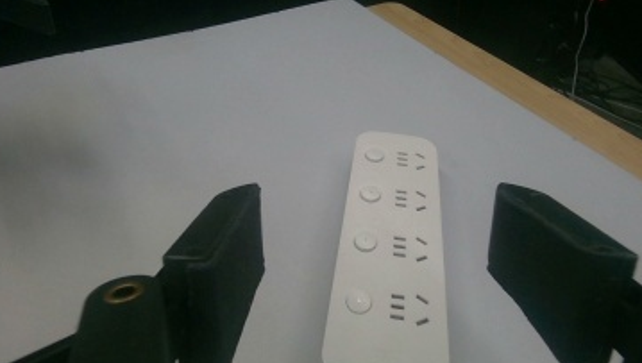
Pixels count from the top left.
How far away from the viewer does the strip sit? Round it. Tell me briefly.
Answer:
0.23 m or so.
For this image, determine the depth of the point at (149, 354). Round it. Tell me briefly.
Answer:
Close to 0.05 m.
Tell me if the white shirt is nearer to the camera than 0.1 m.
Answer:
I can't answer that: there isn't a white shirt in the photo.
